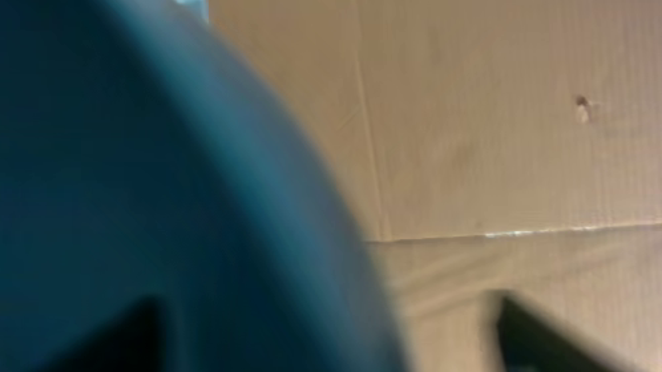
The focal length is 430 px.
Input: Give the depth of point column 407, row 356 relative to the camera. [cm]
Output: I'd estimate 48.0 cm.
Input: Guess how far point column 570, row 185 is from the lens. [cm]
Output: Somewhere near 39.9 cm.
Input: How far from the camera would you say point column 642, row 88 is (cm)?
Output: It's 36.9 cm away.
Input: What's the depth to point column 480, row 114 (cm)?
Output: 41.0 cm.
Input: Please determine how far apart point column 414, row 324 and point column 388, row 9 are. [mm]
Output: 328 mm or so.
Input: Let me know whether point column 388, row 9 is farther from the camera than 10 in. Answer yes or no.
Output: yes
